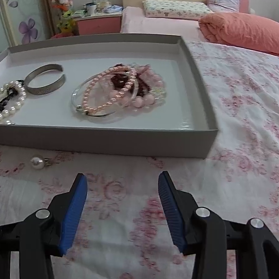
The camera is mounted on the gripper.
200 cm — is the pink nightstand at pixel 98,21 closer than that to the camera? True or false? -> True.
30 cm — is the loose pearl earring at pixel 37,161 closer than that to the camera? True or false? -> True.
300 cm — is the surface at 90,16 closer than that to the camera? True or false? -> True.
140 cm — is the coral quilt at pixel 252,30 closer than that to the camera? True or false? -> True.
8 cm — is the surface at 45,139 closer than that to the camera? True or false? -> False.
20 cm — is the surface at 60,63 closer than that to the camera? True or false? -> False.
